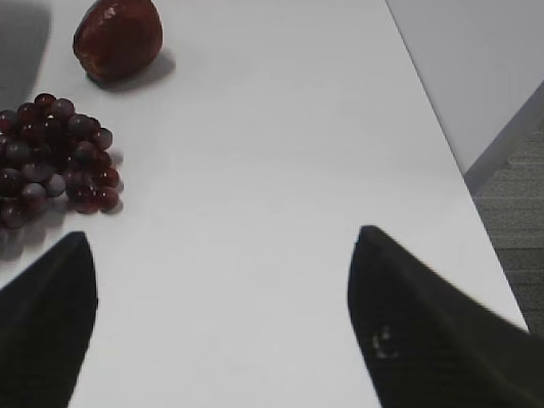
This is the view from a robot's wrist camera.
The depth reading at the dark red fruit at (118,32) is 0.452 m.
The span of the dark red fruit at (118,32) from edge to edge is 0.087 m.
